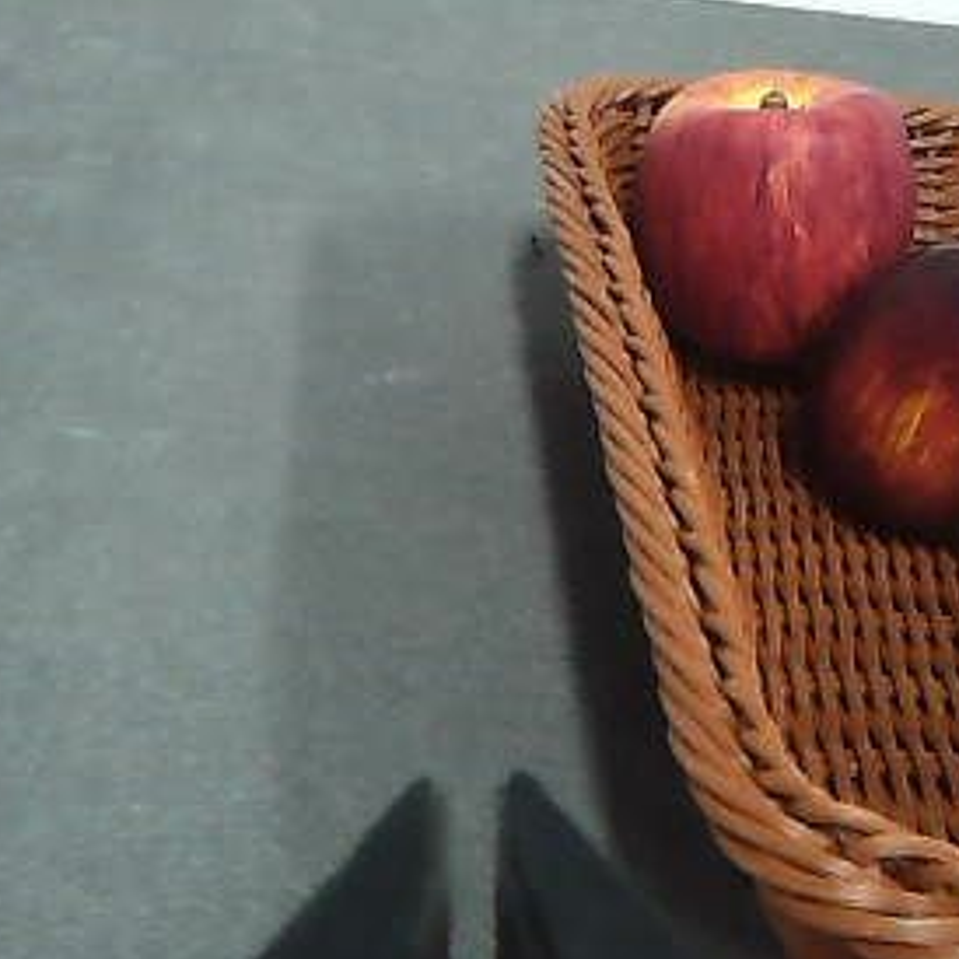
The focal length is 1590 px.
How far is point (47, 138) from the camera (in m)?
0.50
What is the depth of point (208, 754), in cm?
28.6
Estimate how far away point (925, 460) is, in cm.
33.2
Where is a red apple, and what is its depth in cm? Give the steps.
Position in the image: (778, 176)
Edges: (775, 71), (775, 362)
Apparent size = 362 − 71 = 291 px
Real size ≈ 7.3 cm
Distance from the camera = focal length × real size / apparent size = 1590 × 7.3 / 291 = 39.9 cm
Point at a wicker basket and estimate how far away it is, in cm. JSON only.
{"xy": [834, 652], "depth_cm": 31.8}
